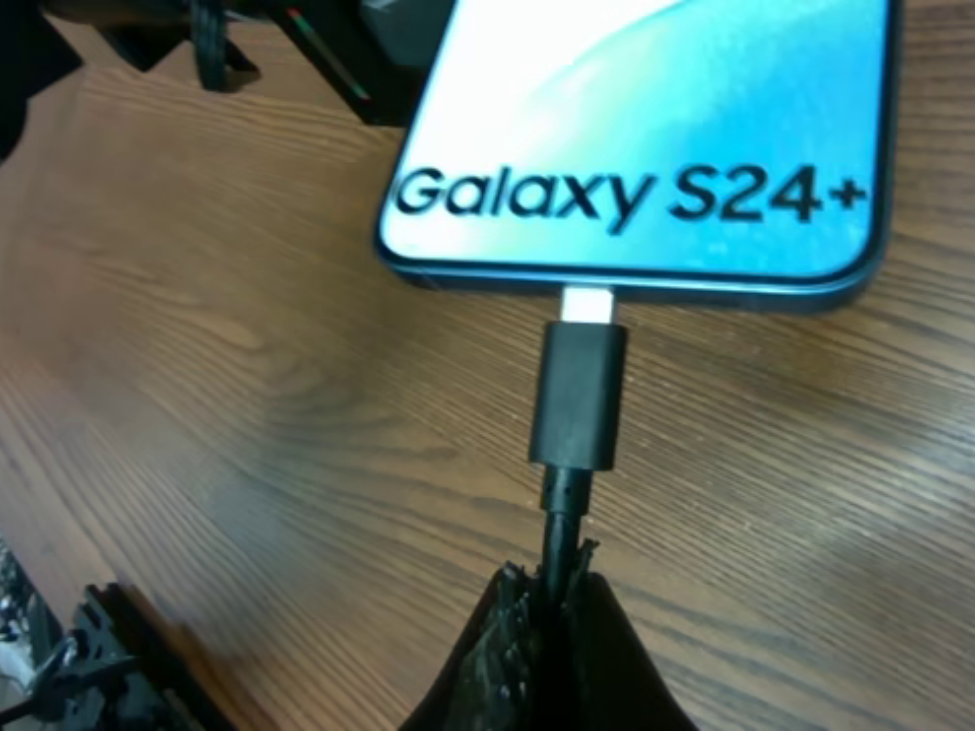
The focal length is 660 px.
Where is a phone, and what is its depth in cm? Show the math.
Location: (646, 151)
Opposite edges: (409, 130), (889, 158)
Size in pixels = √((889 - 409)² + (158 - 130)²) = 481 px
True size ≈ 7.5 cm
Distance from the camera = focal length × true size / size in pixels = 660 × 7.5 / 481 = 10.3 cm
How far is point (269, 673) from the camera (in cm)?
37.5
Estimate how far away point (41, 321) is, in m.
0.628
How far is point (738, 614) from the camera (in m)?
0.253
